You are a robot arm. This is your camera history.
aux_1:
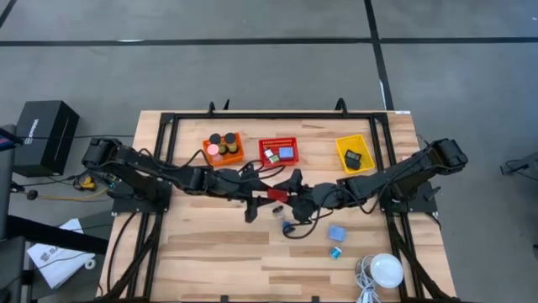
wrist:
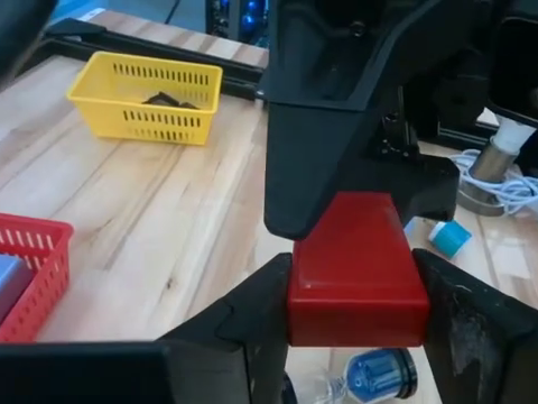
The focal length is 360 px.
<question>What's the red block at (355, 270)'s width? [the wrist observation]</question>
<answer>The red block at (355, 270): about 33 millimeters.</answer>
